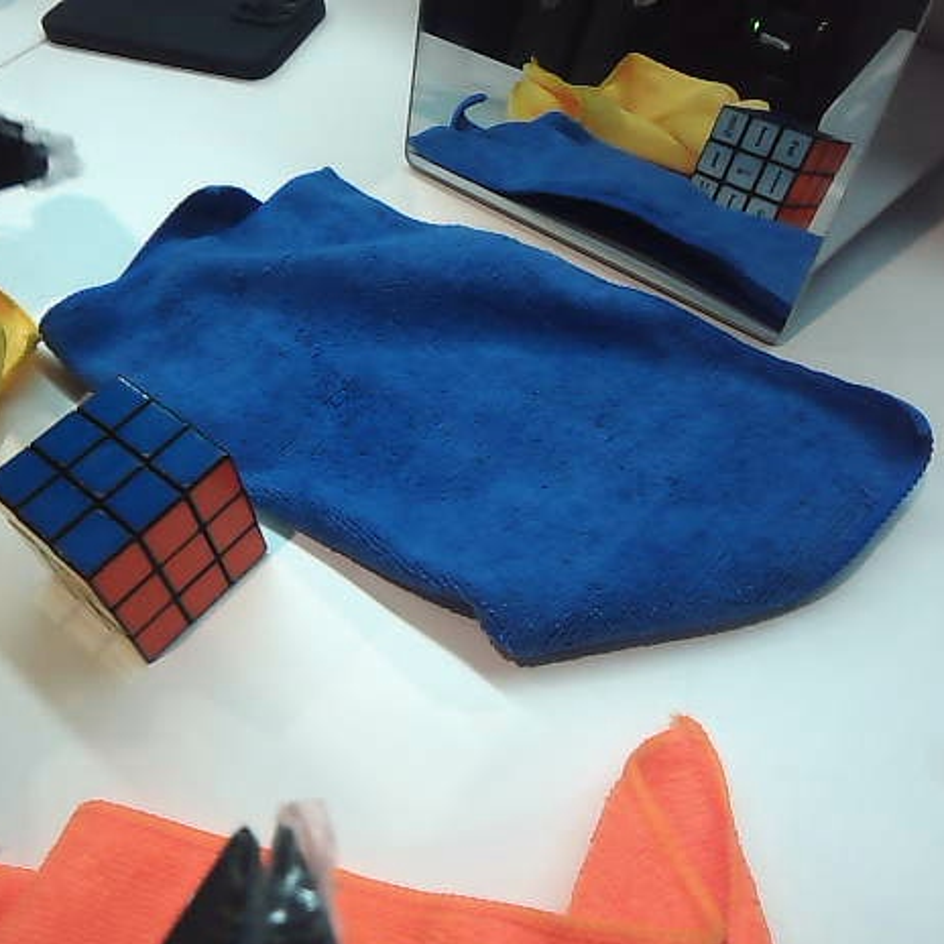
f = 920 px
If you need the longer item, which of the cube near (129, 499) or the blue rag near (527, 438) should you not choose?
[A] the cube
[B] the blue rag
Answer: A
Should a claim that the cube near (129, 499) takes up more space than the blue rag near (527, 438) be corrected?
[A] no
[B] yes
Answer: B
Taking horizontal pixel position as a number rising toward the right, does the cube near (129, 499) score higher than the blue rag near (527, 438)?
[A] no
[B] yes
Answer: A
Taking x as the pixel column, increasing rightward, which object would argmin over x return: the blue rag near (527, 438) or the cube near (129, 499)?
[A] the blue rag
[B] the cube
Answer: B
